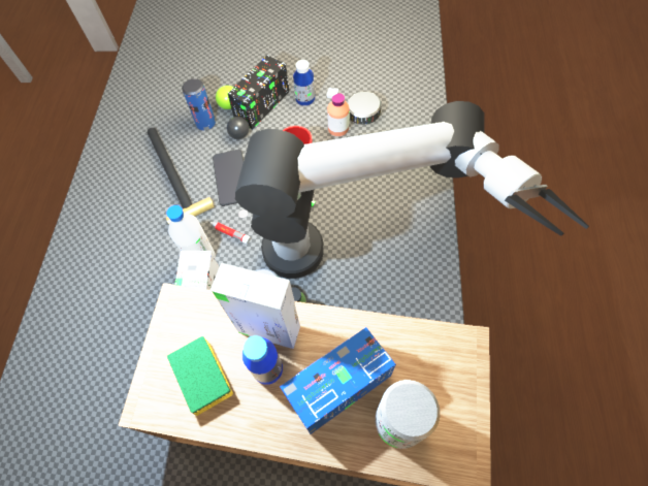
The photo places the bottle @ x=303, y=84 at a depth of 1179 mm.
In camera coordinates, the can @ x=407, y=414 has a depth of 552 mm.
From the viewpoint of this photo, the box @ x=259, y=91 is 1151 mm away.
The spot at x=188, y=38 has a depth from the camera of 1388 mm.
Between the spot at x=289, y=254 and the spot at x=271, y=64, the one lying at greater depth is the spot at x=271, y=64.
